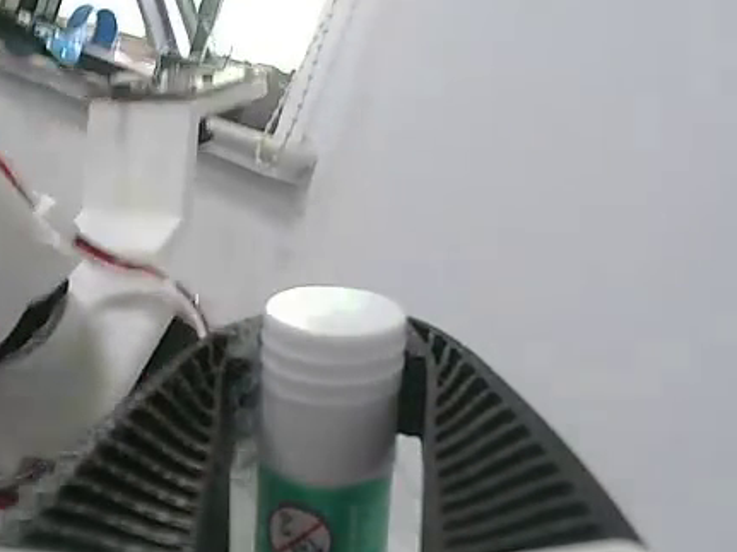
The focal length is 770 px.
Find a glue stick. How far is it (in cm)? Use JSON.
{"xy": [332, 340], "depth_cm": 10.8}
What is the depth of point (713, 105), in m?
0.47
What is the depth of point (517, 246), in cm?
54.4
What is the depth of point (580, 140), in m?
0.52
